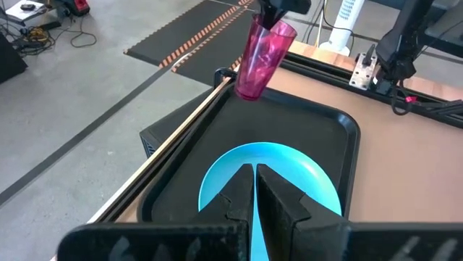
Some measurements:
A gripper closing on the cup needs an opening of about 7.3 centimeters.
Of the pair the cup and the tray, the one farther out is the tray.
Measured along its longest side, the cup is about 15.1 centimeters.
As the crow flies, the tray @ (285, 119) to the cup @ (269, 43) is 22.8 centimeters.
